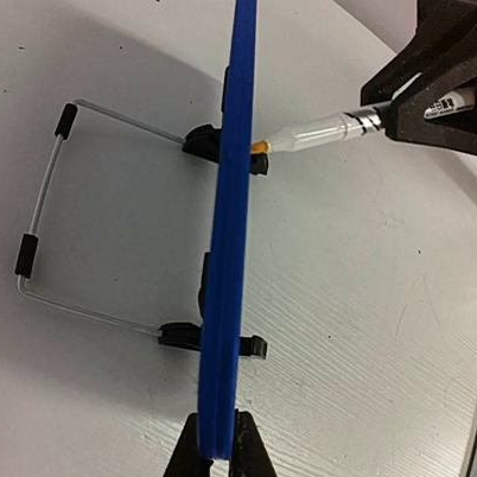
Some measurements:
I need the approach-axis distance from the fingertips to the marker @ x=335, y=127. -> 0.065 m
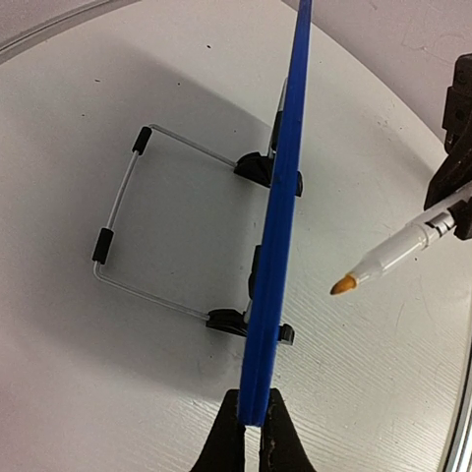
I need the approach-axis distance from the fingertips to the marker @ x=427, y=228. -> 0.021 m
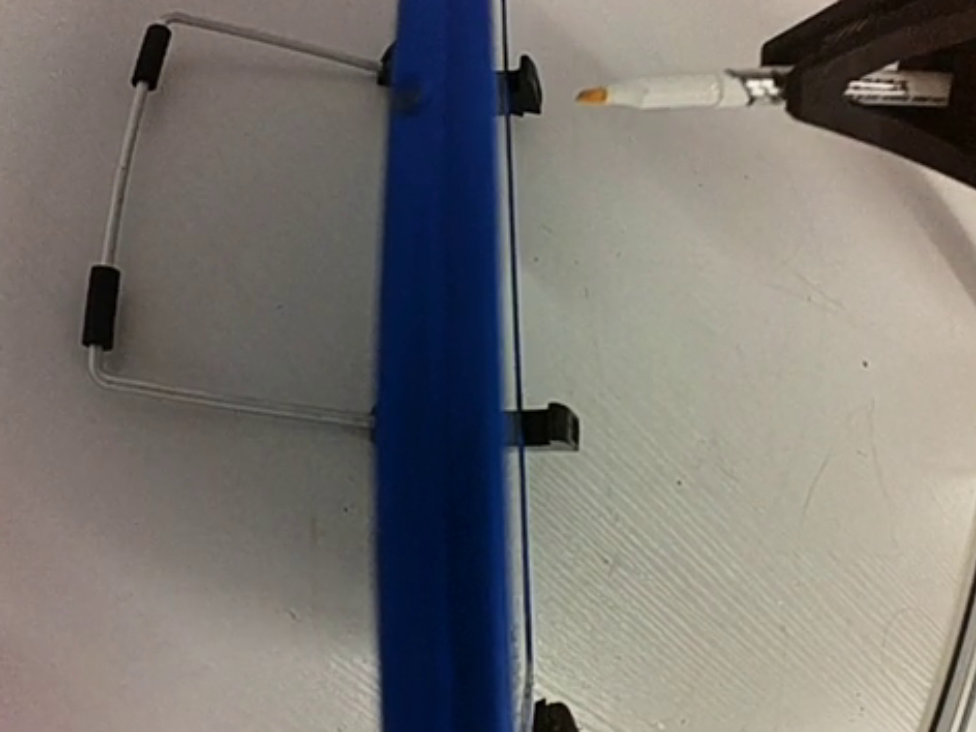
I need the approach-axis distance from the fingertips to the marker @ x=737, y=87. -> 0.110 m
